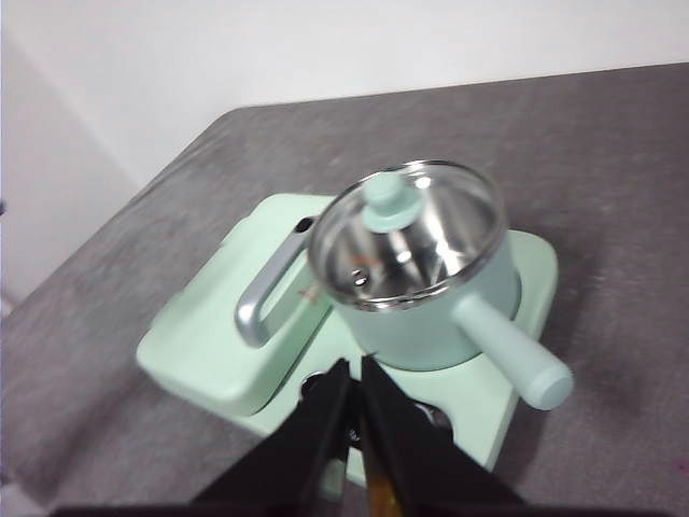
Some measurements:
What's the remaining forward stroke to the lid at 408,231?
Something like 234 mm.
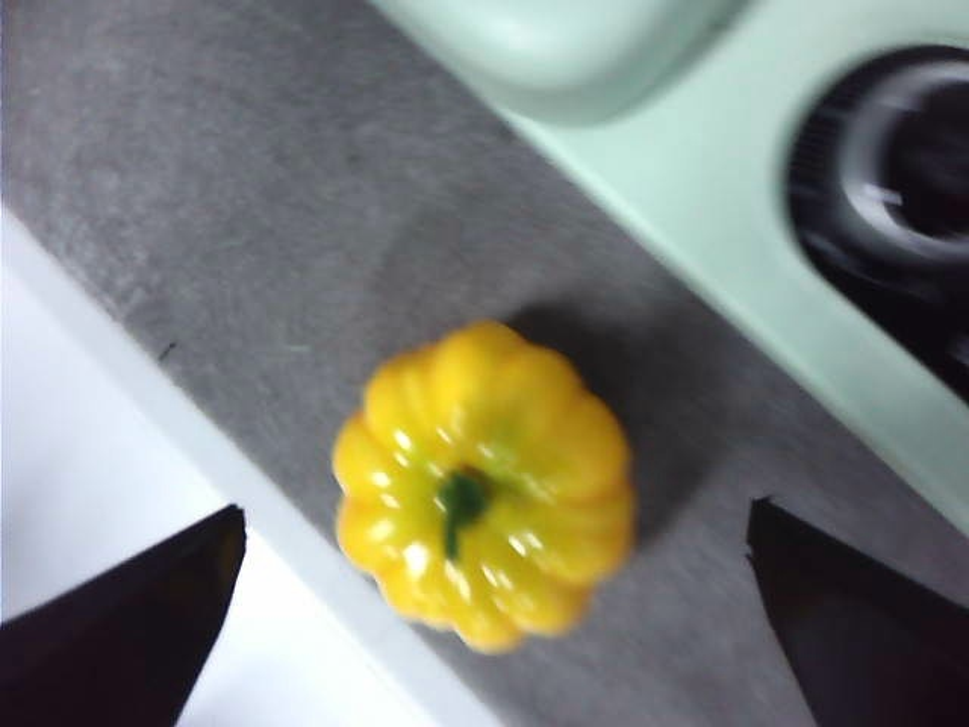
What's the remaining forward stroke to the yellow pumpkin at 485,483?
Something like 43 mm.
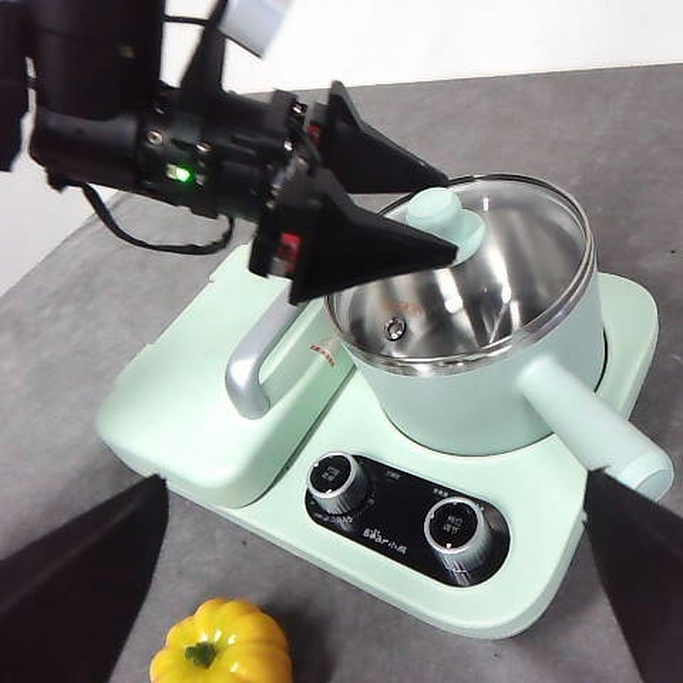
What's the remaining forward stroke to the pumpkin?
Something like 176 mm.
